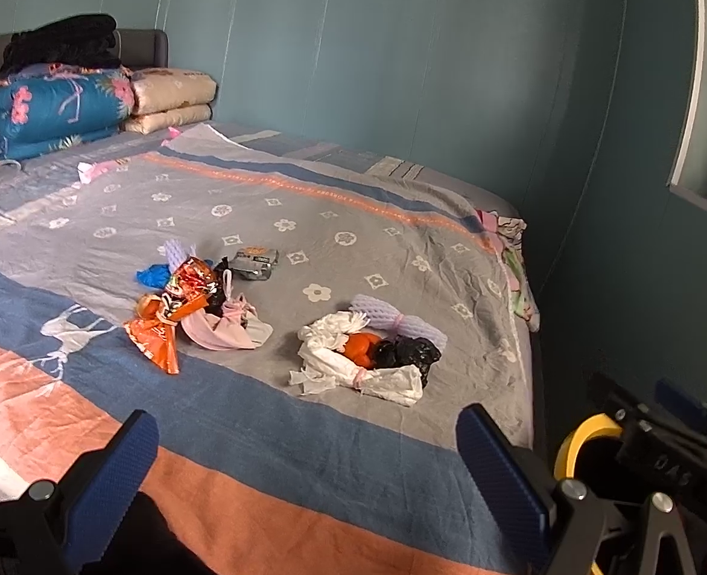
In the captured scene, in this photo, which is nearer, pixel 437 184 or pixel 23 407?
pixel 23 407

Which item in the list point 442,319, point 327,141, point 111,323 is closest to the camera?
point 111,323

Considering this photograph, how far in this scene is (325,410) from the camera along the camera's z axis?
1.262 feet

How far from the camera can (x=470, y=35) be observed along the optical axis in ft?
4.566

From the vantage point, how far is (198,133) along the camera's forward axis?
1.130m

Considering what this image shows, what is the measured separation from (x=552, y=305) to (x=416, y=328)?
131.9 centimetres

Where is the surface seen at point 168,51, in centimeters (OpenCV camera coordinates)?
(-118.0, -163.0, 189.8)

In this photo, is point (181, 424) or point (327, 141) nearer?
point (181, 424)

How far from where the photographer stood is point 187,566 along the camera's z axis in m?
0.194

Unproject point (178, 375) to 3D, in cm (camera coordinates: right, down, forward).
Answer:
(-19.4, 9.9, 37.3)

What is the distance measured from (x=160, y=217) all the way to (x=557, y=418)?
4.142ft

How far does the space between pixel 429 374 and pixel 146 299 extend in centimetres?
39.9

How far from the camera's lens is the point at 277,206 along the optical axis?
0.830m

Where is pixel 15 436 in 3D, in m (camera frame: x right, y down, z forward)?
(-0.329, 0.146, 0.229)

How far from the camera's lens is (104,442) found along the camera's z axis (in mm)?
269

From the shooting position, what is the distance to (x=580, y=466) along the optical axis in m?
0.349

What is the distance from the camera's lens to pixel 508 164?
63.32 inches

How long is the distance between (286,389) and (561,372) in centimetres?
113.2

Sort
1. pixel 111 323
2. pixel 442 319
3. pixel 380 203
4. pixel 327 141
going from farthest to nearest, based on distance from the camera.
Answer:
pixel 327 141 > pixel 380 203 > pixel 442 319 > pixel 111 323

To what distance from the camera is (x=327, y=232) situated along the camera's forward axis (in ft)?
2.491

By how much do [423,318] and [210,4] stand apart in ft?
7.618

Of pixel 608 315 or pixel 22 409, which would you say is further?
pixel 608 315

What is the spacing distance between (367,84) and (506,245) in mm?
1189
